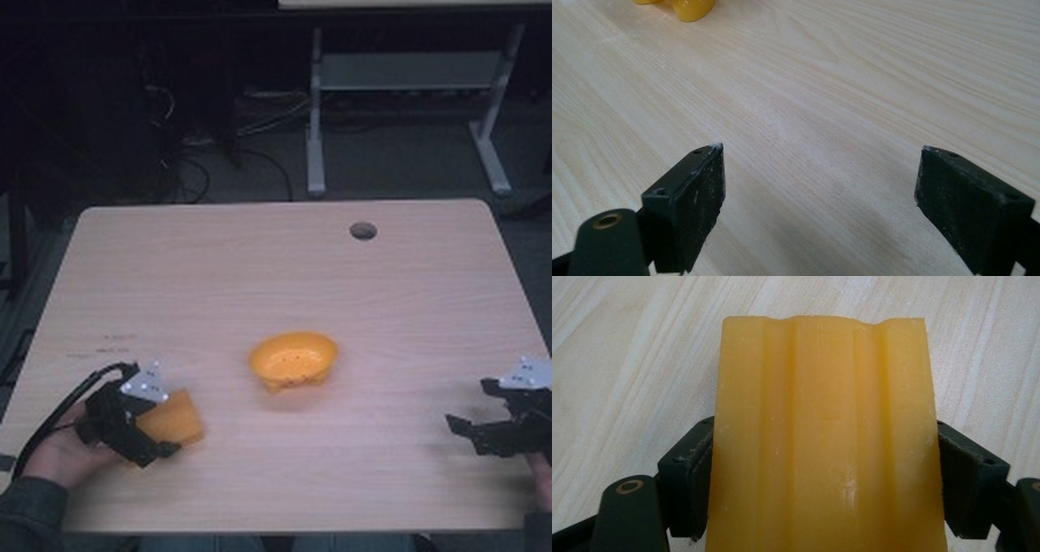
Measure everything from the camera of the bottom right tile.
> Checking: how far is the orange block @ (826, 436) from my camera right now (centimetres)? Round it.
Somewhere near 7 cm.
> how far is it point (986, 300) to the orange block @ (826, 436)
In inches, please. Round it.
They're about 5 in apart.
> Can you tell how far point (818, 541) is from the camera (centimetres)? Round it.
Its depth is about 7 cm.
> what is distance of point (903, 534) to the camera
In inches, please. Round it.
About 3 in from the camera.
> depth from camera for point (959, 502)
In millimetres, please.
Close to 71 mm.
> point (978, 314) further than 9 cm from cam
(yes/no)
yes
